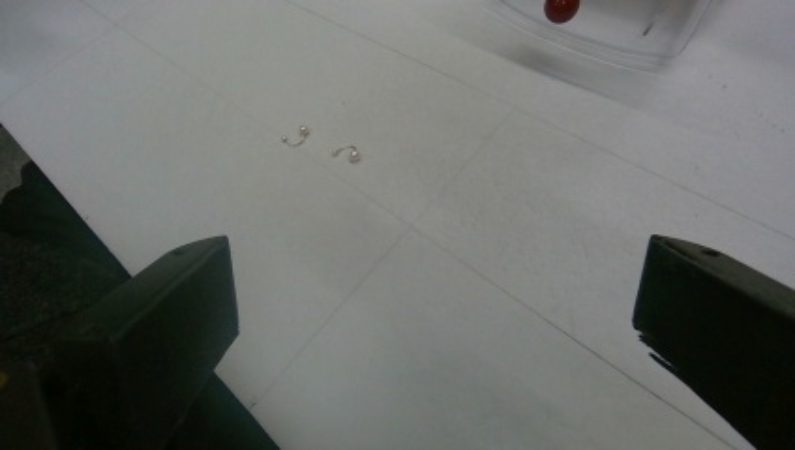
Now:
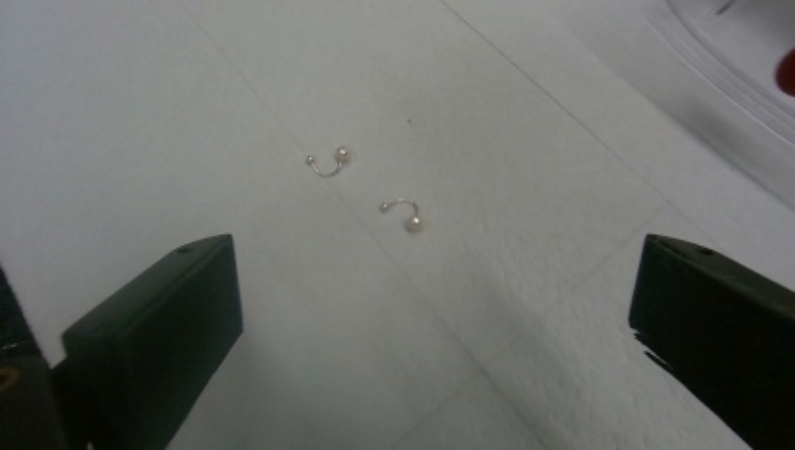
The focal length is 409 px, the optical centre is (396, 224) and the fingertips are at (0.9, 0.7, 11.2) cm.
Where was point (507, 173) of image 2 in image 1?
[409, 116]
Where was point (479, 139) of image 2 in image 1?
[389, 102]
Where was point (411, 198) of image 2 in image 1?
[350, 144]
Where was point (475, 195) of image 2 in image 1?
[391, 133]
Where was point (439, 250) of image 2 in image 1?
[373, 168]
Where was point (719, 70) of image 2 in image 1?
[540, 27]
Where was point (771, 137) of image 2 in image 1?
[578, 57]
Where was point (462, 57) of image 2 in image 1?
[370, 59]
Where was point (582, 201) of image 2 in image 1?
[459, 120]
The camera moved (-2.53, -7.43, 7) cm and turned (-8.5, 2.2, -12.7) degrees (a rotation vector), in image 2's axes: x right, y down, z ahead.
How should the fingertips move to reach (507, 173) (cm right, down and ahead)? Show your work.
Match in image 1: (409, 116)
Lens distortion: small
Corrected for the turn = (409, 116) rotated by (8.5, -2.2, 12.7) degrees = (425, 53)
Parallax in y = 53 − 173 = -120 px
Pixels from centre = 53 − 224 = -171 px
Depth = (focal length × move down − pixels from centre × move ahead) ÷ parallax = (409 × (-7.43) − (-171) × 7) ÷ (-120) = (-3038.87 − (-1197)) ÷ (-120) = -1841.87 ÷ (-120) = 15.3 cm
Right of the camera = (x − centre x) × depth ÷ focal length = (507 − 396) × 15.3 ÷ 409 = 4.2 cm
Down from the camera = (y − centre y) × depth ÷ focal length = (173 − 224) × 15.3 ÷ 409 = -1.9 cm
Offset = (right, down, depth) − fingertips = (4.2, -1.9, 15.3) − (0.9, 0.7, 11.2) = (3.3, -2.6, 4.1) cm
Between the fingers? no
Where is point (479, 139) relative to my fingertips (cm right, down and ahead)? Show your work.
Match in image 1: (389, 102)
Lens distortion: small
Corrected for the turn = (389, 102) rotated by (8.5, -2.2, 12.7) degrees = (408, 33)
Parallax in y = 33 − 139 = -106 px
Pixels from centre = 33 − 224 = -191 px
Depth = (focal length × move down − pixels from centre × move ahead) ÷ parallax = (409 × (-7.43) − (-191) × 7) ÷ (-106) = (-3038.87 − (-1337)) ÷ (-106) = -1701.87 ÷ (-106) = 16.1 cm
Right of the camera = (x − centre x) × depth ÷ focal length = (479 − 396) × 16.1 ÷ 409 = 3.3 cm
Down from the camera = (y − centre y) × depth ÷ focal length = (139 − 224) × 16.1 ÷ 409 = -3.3 cm
Offset = (right, down, depth) − fingertips = (3.3, -3.3, 16.1) − (0.9, 0.7, 11.2) = (2.4, -4.0, 4.9) cm
Between the fingers? no
